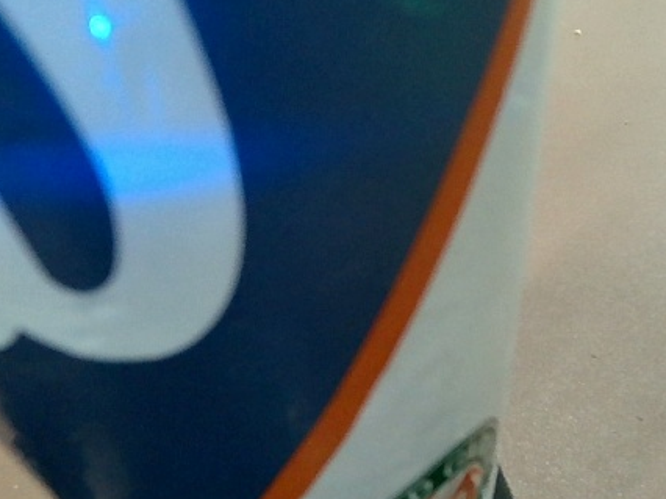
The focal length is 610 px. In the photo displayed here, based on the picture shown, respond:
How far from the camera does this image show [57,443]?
2.53 inches

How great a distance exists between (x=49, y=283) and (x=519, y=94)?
52 mm

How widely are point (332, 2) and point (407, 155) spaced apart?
16mm

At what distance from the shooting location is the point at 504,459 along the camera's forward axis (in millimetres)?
205

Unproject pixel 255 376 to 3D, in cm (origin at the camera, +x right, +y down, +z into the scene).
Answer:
(-0.7, 1.2, 5.7)

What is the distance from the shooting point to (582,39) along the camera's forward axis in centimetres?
44.6

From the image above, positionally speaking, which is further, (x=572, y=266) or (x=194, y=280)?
(x=572, y=266)

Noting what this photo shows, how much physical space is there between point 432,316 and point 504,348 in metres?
0.012

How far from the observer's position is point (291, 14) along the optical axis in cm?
5.4

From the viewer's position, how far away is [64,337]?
0.209ft

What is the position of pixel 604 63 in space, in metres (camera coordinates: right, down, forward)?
(0.190, -0.130, 0.417)

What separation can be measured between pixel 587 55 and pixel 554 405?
1.002 ft

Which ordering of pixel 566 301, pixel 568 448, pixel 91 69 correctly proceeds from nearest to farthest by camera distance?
1. pixel 91 69
2. pixel 568 448
3. pixel 566 301

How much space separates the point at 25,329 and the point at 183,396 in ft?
0.065

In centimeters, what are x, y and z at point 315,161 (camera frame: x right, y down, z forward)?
(-0.2, -0.8, 5.9)

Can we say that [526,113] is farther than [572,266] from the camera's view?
No

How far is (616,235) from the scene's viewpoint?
0.933ft

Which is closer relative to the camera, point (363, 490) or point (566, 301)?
point (363, 490)

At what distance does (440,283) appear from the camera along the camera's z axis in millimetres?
59

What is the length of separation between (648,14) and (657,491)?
0.420 metres

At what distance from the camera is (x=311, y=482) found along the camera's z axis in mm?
62

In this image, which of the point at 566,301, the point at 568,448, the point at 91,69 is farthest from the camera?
the point at 566,301

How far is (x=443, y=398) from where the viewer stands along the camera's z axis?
64 millimetres
